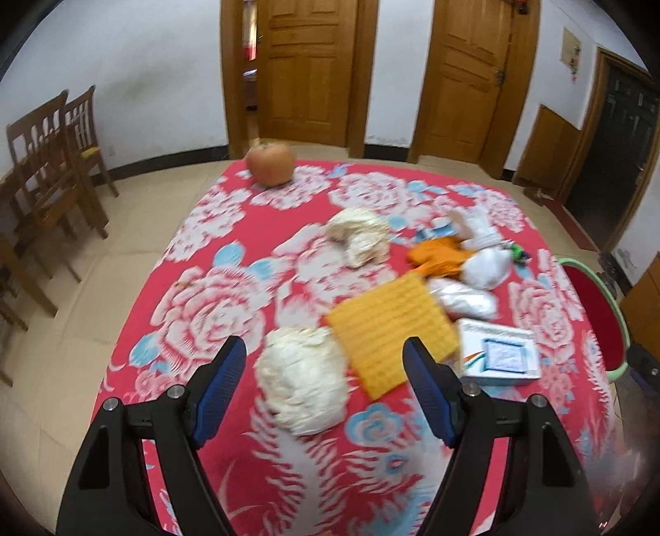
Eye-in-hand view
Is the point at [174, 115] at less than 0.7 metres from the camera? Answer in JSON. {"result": false}
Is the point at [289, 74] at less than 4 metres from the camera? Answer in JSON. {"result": true}
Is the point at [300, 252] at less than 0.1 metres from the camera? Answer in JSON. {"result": false}
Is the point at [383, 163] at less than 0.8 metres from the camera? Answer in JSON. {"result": false}
